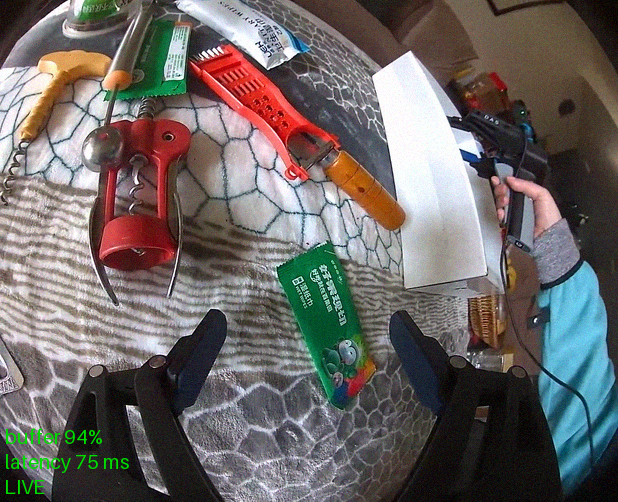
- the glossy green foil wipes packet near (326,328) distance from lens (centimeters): 16
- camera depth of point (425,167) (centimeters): 25
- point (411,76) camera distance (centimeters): 28
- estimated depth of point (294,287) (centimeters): 16
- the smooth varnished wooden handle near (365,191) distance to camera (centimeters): 20
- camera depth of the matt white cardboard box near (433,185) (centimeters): 24
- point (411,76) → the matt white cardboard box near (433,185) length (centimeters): 21
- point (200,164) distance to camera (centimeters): 13
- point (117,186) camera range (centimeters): 10
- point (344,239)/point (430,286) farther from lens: point (430,286)
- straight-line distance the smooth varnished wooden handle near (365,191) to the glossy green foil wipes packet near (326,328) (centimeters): 12
